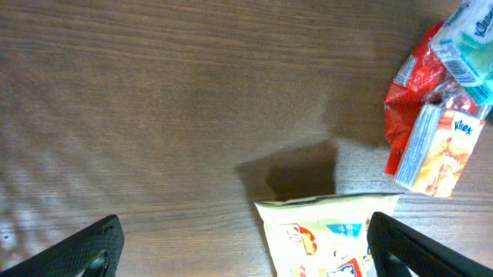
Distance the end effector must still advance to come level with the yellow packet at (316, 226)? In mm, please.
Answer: 101 millimeters.
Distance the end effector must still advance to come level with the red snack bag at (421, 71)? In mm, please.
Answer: 161 millimeters.
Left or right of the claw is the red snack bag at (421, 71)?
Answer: Right.
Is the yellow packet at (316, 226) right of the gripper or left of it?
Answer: Right.
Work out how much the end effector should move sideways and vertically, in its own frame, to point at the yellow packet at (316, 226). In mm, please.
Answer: 64 millimeters right; 102 millimeters down.
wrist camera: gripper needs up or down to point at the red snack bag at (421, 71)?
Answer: Up.
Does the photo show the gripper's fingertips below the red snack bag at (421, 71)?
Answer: Yes.
